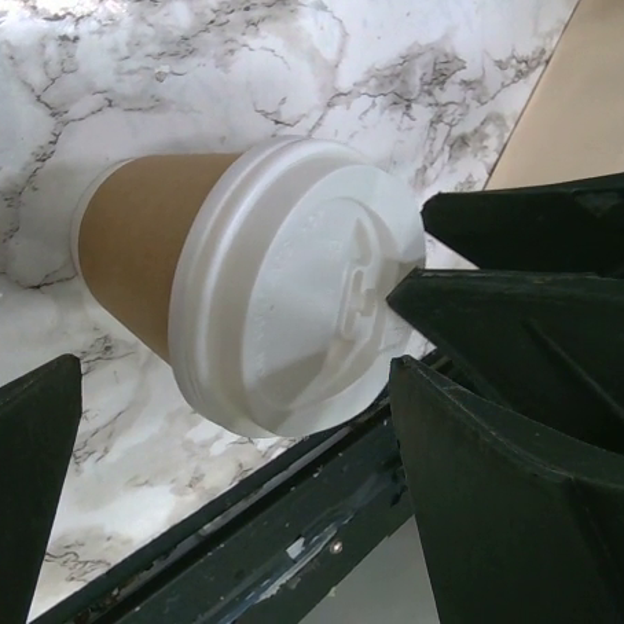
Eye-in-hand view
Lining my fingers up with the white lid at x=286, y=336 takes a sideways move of 1.4 centimetres to the right.
